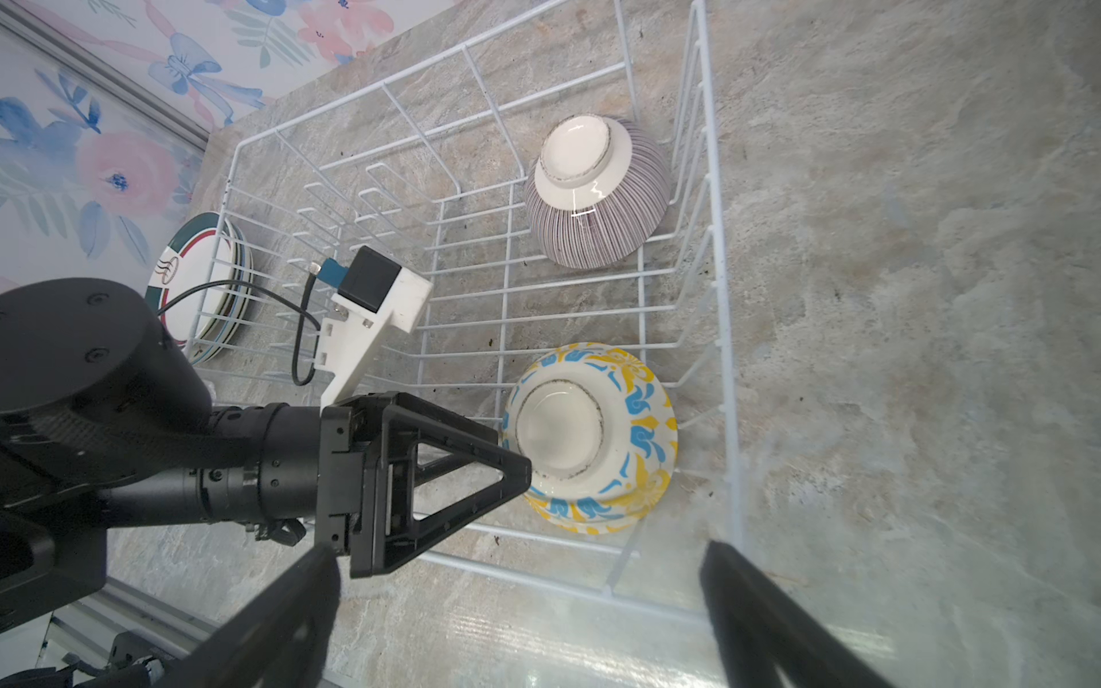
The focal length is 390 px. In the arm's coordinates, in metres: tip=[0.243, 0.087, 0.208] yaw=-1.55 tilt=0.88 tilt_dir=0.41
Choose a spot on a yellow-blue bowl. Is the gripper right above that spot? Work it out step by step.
Yellow-blue bowl: at (588, 435)
Spot straight below the gripper: (620, 518)
Offset right in the image ≈ -0.010 m
Offset up in the image ≈ 0.040 m
Image right, in the arm's axes = (cos(yaw), sin(yaw)) = (cos(-1.55), sin(-1.55)) = (0.021, -1.000)
Image up, in the arm's axes = (-sin(yaw), cos(yaw)) = (1.000, 0.021)
Move = offset right × image right + offset up × image up = -0.010 × (0.021, -1.000) + 0.040 × (1.000, 0.021) = (0.040, 0.011) m
Target = tip + move = (0.243, 0.087) + (0.040, 0.011) = (0.283, 0.098) m
Distance to move = √(0.040² + 0.011²) = 0.041 m
Lined up (within 0.02 m)? 0.041 ≥ 0.02, so no
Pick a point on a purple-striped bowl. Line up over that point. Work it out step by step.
Purple-striped bowl: at (594, 191)
Spot straight below the gripper: (620, 518)
Offset right in the image ≈ 0.002 m
Offset up in the image ≈ 0.192 m
Image right, in the arm's axes = (cos(yaw), sin(yaw)) = (cos(-1.55), sin(-1.55)) = (0.021, -1.000)
Image up, in the arm's axes = (-sin(yaw), cos(yaw)) = (1.000, 0.021)
Move = offset right × image right + offset up × image up = 0.002 × (0.021, -1.000) + 0.192 × (1.000, 0.021) = (0.192, 0.002) m
Target = tip + move = (0.243, 0.087) + (0.192, 0.002) = (0.435, 0.089) m
Distance to move = √(0.192² + 0.002²) = 0.192 m
Lined up to begin with (within 0.02 m)? 0.192 ≥ 0.02, so no
